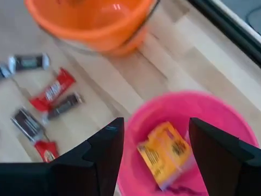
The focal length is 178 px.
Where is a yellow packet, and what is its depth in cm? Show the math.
Position in the image: (165, 152)
Edges: (148, 134), (180, 173)
Apparent size = √((180 - 148)² + (173 - 134)²) = 50 px
Physical size ≈ 7.5 cm
Distance from the camera = focal length · physical size / apparent size = 178 · 7.5 / 50 = 26.7 cm
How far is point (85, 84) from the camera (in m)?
0.325
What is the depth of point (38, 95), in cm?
32.1
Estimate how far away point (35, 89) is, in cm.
33.3
